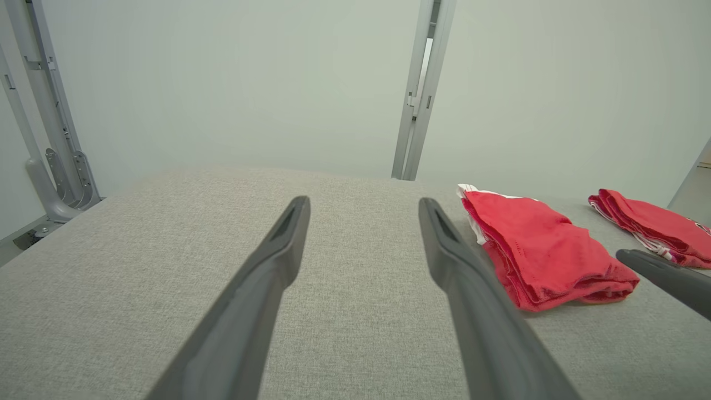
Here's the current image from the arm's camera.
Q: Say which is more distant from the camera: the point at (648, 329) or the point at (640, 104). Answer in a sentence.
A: My answer is the point at (640, 104).
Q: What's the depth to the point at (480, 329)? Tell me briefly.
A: Depth: 6.3 cm.
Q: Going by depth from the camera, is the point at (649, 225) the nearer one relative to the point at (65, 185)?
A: Yes.
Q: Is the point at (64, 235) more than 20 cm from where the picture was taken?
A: Yes.
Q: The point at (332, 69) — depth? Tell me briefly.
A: 73.4 cm.
